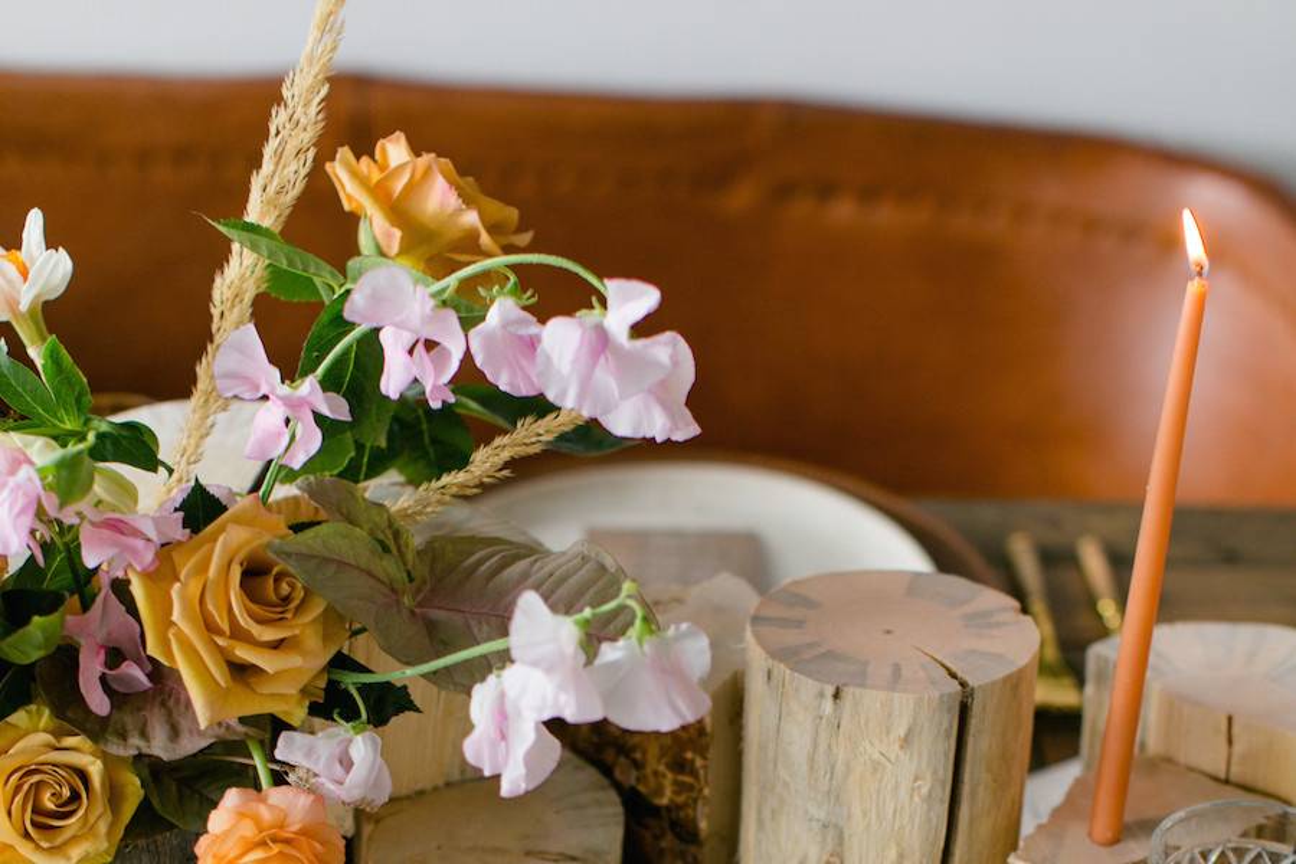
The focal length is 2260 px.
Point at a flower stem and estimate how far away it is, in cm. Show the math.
Position in the image: (484, 648)
Endpoints: (334, 680), (637, 596)
Size in pixels = √((637 − 334)² + (680 − 596)²) = 314 px
Physical size ≈ 9.3 cm
Distance = focal length × physical size ÷ size in pixels = 2260 × 9.3 ÷ 314 = 66.9 cm
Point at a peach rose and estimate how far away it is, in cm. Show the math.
Position in the image: (239, 617)
Endpoints: (208, 527), (291, 723)
Size in pixels = √((291 − 208)² + (723 − 527)²) = 213 px
Physical size ≈ 6.6 cm
Distance = focal length × physical size ÷ size in pixels = 2260 × 6.6 ÷ 213 = 70.0 cm
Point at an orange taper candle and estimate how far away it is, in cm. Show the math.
Position in the image: (1149, 563)
Endpoints: (1102, 844), (1188, 213)
Size in pixels = √((1188 − 1102)² + (844 − 213)²) = 637 px
Physical size ≈ 22.6 cm
Distance = focal length × physical size ÷ size in pixels = 2260 × 22.6 ÷ 637 = 80.2 cm
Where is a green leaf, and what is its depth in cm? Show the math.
Position in the image: (450, 589)
Endpoints: (271, 552), (631, 612)
Size in pixels = √((631 − 271)² + (612 − 552)²) = 365 px
Physical size ≈ 12.0 cm
Distance = focal length × physical size ÷ size in pixels = 2260 × 12.0 ÷ 365 = 74.3 cm
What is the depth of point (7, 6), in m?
2.051
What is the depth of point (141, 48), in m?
2.081
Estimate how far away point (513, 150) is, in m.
2.063
